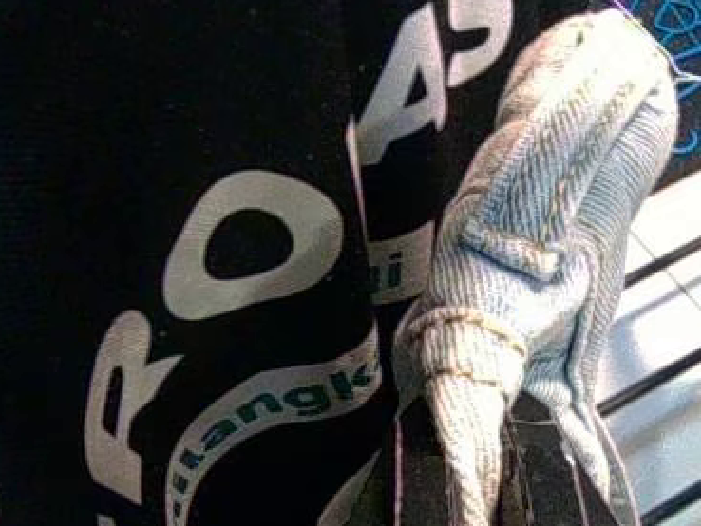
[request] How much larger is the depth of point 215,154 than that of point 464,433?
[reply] Roughly 4.2 centimeters.
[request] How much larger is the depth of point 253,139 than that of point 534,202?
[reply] Roughly 2.9 centimeters.
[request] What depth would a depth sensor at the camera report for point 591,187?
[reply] Roughly 9.9 centimeters.
